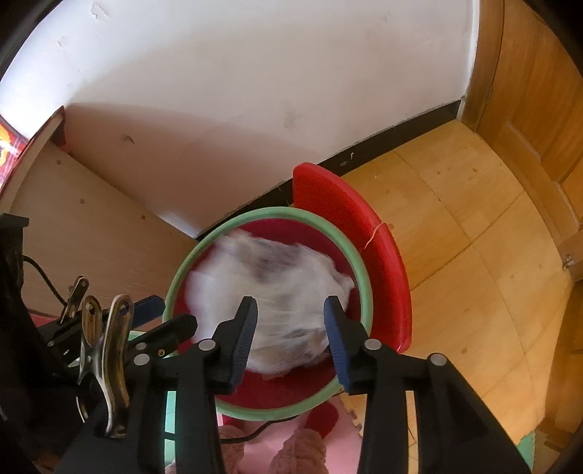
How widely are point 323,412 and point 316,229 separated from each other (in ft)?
2.036

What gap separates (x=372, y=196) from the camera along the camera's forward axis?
0.764 m

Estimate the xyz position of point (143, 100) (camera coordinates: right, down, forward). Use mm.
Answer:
(-307, -298, 314)

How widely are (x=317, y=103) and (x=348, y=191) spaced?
1.382 feet

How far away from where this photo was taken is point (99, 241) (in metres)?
0.318

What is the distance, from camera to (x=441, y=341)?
539 mm

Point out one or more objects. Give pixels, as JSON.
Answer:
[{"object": "bag", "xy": [277, 270]}]

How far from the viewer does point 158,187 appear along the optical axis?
0.522m

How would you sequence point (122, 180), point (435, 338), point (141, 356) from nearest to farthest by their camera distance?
point (141, 356) → point (122, 180) → point (435, 338)

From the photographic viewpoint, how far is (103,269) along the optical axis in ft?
1.004

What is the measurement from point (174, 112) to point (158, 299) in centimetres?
42.8

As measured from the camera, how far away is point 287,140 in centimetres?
59.7

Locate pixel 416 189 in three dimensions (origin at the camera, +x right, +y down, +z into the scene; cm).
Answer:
(46.3, -20.7, 72.4)

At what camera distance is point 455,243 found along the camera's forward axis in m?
0.621

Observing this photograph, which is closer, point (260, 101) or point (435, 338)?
point (260, 101)

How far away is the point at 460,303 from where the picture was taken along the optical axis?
21.89 inches

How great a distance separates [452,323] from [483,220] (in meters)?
0.401

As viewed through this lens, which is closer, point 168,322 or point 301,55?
point 168,322
